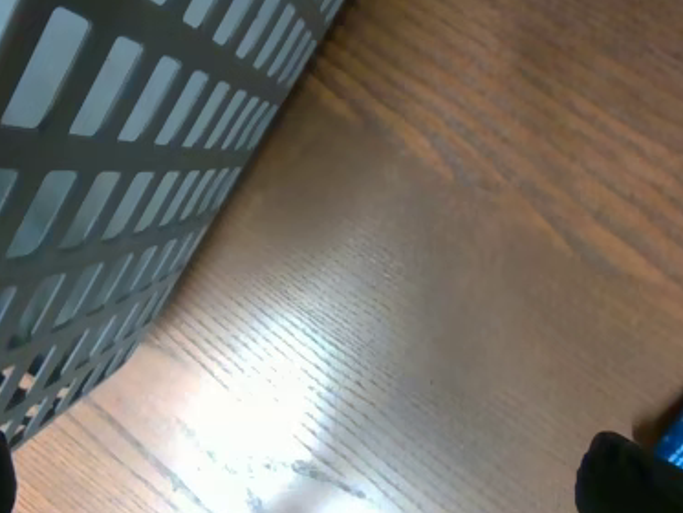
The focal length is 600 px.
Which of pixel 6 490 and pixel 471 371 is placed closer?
pixel 6 490

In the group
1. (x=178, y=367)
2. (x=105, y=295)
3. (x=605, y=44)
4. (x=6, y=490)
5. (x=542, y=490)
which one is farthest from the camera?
(x=178, y=367)

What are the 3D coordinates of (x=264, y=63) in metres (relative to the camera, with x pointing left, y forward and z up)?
(0.032, 0.240, 0.079)

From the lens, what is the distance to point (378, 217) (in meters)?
0.341

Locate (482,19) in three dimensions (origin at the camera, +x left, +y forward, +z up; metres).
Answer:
(-0.074, 0.321, 0.126)

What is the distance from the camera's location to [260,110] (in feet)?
0.922

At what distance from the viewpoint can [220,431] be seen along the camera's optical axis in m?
0.371

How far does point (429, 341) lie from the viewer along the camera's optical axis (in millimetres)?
343

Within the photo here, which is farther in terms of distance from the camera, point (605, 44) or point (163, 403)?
point (163, 403)

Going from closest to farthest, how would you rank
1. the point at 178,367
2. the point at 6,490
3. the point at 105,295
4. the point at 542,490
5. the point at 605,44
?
the point at 6,490 → the point at 105,295 → the point at 605,44 → the point at 542,490 → the point at 178,367

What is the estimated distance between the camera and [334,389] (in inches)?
14.00

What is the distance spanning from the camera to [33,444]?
1.297 ft

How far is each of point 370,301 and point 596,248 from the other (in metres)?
0.123

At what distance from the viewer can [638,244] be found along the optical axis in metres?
0.319

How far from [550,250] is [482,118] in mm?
79

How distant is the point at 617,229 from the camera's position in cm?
32.0

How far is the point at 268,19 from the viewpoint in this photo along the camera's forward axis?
0.212m

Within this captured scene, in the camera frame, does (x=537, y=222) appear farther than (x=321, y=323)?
No

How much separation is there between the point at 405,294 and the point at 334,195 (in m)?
0.070

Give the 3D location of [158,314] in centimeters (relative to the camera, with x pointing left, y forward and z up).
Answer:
(11.6, 36.9, -3.7)

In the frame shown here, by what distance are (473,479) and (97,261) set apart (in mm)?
251

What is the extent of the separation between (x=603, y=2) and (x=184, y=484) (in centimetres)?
36.9

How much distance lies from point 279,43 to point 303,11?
0.90 inches
